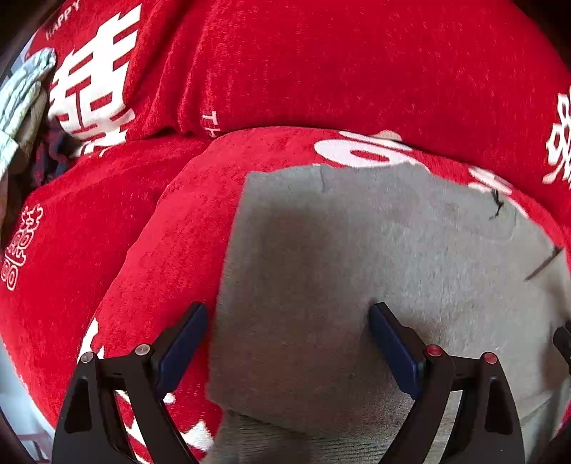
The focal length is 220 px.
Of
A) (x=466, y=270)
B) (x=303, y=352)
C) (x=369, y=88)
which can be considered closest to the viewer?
(x=303, y=352)

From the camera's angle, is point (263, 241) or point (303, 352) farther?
point (263, 241)

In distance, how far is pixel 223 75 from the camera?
0.206 m

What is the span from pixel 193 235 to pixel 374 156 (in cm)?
20.5

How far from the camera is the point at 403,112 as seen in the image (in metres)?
0.196

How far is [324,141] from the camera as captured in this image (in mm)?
242

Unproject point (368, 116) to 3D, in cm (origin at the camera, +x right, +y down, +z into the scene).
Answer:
(9.6, -15.1, 21.9)

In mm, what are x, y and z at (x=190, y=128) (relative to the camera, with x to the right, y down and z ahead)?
(-151, -179, 284)

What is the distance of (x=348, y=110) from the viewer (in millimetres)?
217

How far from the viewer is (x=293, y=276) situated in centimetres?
12.7

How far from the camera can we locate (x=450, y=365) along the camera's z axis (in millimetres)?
55

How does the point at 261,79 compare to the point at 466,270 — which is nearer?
the point at 466,270

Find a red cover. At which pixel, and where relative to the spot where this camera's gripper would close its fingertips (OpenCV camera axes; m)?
(321, 71), offset (0.037, -0.218, 0.051)

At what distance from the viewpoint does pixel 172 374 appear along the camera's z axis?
2.57 inches

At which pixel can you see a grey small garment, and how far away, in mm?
(357,250), 138 mm

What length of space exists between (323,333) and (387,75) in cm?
24.5

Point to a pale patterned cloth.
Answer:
(21,89)

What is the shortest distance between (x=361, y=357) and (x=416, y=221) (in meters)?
0.115

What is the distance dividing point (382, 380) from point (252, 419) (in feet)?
0.211

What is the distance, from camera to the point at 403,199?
0.546ft
